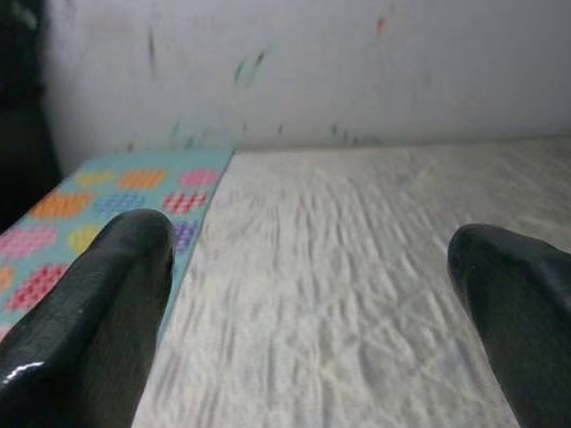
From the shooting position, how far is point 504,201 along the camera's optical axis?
1073mm

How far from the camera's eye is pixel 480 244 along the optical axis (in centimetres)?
9.0

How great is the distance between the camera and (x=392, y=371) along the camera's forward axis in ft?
2.020

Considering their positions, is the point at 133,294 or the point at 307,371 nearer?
the point at 133,294

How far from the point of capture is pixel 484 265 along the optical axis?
0.087m

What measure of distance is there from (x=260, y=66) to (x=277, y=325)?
971 millimetres

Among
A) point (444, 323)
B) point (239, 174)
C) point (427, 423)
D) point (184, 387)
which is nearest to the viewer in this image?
point (427, 423)

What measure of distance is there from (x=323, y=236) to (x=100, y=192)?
67.0 centimetres

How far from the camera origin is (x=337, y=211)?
42.07 inches

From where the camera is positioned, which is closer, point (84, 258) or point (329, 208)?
point (84, 258)

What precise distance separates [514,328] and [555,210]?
3.642 ft

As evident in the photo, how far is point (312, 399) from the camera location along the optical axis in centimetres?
58.4

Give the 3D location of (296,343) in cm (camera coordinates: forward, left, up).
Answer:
(67.8, -1.7, -20.0)

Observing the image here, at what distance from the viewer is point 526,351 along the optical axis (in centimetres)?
7.4

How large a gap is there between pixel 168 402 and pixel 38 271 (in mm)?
496

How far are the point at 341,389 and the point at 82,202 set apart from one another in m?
0.900

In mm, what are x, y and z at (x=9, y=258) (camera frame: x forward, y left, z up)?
(959, 604, -97)

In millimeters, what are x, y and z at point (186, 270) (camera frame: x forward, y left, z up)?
(885, 200, -113)

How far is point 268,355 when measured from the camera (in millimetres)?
660

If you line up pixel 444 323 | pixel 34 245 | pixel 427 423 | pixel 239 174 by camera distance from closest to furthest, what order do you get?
pixel 427 423 < pixel 444 323 < pixel 34 245 < pixel 239 174

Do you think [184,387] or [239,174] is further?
[239,174]

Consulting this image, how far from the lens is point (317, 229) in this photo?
99.6cm

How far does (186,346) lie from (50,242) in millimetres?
521
